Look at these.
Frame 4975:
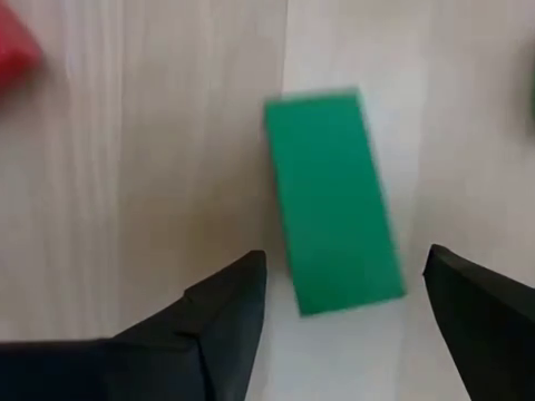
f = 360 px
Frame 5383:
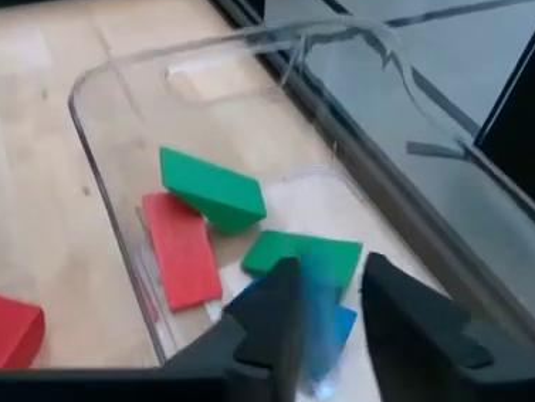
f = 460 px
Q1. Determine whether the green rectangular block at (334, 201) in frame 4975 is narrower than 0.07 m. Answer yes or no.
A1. yes

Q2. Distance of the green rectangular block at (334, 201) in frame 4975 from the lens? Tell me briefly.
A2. That's 0.100 m.

